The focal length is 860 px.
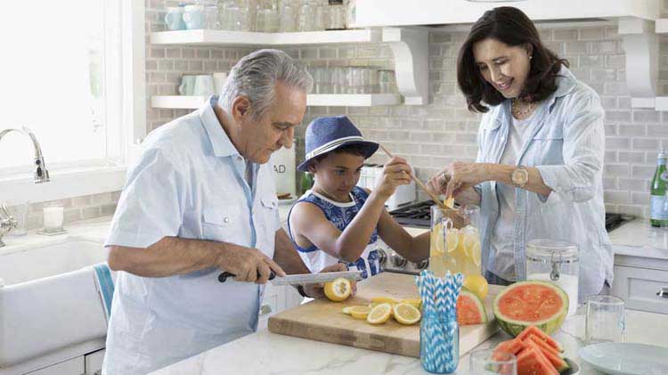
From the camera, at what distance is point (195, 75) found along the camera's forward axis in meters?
4.86

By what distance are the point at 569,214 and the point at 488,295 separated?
64cm

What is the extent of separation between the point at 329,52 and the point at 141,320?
9.96 ft

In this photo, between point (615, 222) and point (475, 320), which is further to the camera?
point (615, 222)

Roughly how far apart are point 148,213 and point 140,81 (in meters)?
2.58

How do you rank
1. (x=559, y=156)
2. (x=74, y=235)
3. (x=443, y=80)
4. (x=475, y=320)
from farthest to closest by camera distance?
(x=443, y=80) → (x=74, y=235) → (x=559, y=156) → (x=475, y=320)

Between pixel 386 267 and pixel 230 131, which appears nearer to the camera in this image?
pixel 230 131

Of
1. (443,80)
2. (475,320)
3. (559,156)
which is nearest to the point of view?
(475,320)

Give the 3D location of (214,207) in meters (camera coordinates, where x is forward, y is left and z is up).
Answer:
(2.35, 0.33, -0.05)

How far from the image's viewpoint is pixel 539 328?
2.16 meters

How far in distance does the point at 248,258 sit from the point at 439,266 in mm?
580

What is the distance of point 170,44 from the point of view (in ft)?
15.6

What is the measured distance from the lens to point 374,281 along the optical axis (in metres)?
2.69

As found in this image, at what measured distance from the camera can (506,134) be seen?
3.12 meters

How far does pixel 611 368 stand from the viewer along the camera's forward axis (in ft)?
5.98

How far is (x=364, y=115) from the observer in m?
5.08

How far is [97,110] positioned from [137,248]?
8.46 feet

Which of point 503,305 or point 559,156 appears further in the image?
point 559,156

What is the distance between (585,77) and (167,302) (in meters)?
2.76

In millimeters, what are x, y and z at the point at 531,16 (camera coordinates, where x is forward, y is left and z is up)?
(3857, -881, 764)

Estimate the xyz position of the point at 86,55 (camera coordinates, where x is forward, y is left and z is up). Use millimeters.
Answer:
(4496, 1286, 686)

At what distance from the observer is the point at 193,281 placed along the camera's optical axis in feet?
7.70

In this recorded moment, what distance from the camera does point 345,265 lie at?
8.63 ft
